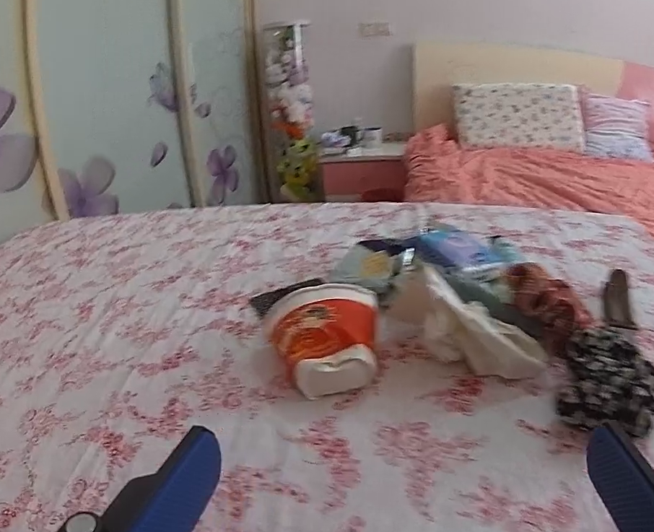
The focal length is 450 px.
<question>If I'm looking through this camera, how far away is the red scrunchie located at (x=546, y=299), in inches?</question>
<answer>It's 11.8 inches away.</answer>
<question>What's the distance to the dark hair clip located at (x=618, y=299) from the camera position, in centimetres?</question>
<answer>Somewhere near 34.6 centimetres.</answer>
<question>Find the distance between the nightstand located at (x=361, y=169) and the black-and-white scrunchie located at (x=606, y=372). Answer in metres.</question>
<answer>Roughly 1.966 metres.</answer>
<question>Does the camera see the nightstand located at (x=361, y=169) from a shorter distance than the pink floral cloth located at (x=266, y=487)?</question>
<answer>No</answer>
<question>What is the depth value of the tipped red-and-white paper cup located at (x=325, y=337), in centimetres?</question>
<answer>Looks like 30.8 centimetres.</answer>
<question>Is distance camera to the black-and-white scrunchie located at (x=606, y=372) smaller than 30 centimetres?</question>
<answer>Yes</answer>
